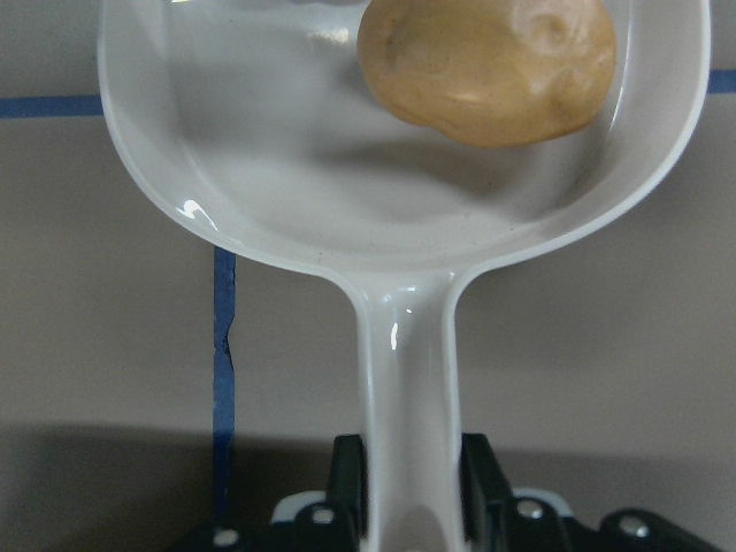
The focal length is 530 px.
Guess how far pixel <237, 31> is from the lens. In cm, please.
23.2

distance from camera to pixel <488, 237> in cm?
22.1

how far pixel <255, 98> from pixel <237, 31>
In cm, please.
3.0

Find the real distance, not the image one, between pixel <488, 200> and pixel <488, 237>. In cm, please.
1.6

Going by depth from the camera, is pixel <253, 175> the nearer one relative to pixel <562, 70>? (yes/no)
No

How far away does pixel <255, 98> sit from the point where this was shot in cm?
23.3

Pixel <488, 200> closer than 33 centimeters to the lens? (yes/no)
Yes

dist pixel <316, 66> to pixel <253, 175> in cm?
5.5

